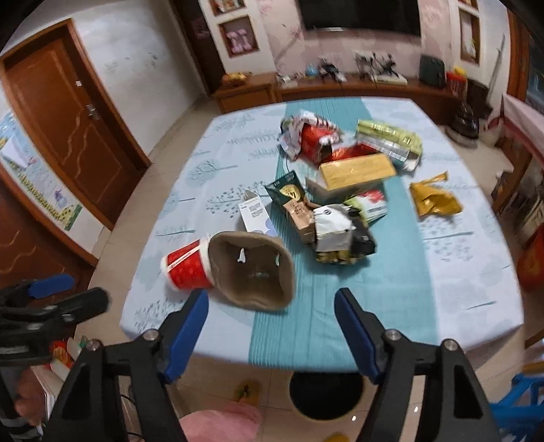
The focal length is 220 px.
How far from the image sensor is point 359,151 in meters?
0.38

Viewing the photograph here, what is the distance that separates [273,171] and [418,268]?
297 mm

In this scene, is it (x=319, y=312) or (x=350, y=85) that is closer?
(x=319, y=312)

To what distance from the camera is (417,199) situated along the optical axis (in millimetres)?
280

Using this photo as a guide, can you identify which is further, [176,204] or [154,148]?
[154,148]

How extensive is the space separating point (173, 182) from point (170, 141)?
38.93 inches

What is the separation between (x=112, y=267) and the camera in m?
1.28

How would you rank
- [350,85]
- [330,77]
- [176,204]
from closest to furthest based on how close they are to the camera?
1. [176,204]
2. [350,85]
3. [330,77]

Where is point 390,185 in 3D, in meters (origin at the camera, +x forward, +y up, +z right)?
(0.321, 0.061, 0.196)

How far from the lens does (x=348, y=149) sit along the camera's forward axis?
38.8 centimetres

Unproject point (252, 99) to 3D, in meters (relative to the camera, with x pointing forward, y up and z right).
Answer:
(1.509, 0.946, -0.151)

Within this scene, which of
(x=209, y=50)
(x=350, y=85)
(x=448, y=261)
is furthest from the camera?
(x=209, y=50)

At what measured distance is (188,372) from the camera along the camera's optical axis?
758 millimetres

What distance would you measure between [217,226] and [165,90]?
2.82m

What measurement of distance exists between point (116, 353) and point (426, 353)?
0.13m

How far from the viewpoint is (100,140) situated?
1523mm

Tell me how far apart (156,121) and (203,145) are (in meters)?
2.25

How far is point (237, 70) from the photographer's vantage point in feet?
5.32

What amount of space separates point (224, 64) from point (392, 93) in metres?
1.46

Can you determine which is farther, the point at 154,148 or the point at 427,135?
the point at 154,148

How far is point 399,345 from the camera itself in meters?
0.06

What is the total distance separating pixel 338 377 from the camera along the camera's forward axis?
0.61 m

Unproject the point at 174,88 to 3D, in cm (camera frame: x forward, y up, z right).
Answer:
(234.8, 182.8, -131.9)
